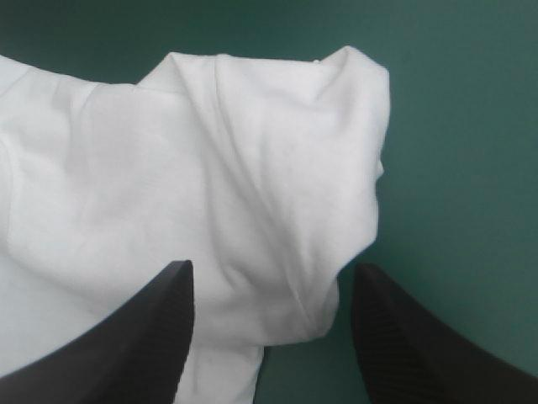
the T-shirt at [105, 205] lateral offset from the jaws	85 mm to the left
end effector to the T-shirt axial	93 mm
